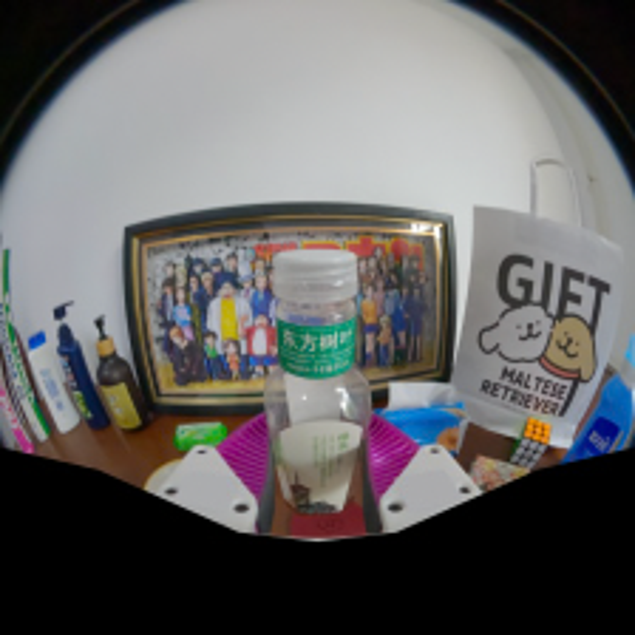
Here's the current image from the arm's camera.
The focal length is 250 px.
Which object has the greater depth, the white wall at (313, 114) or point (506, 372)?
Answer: The white wall at (313, 114)
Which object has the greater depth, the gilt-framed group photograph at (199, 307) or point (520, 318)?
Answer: The gilt-framed group photograph at (199, 307)
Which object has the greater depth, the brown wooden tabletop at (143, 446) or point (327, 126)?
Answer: Point (327, 126)
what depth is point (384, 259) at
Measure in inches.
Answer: About 16.1 inches
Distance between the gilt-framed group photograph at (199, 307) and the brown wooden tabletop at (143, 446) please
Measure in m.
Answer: About 0.260 metres
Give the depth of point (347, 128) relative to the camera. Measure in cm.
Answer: About 39.0 centimetres
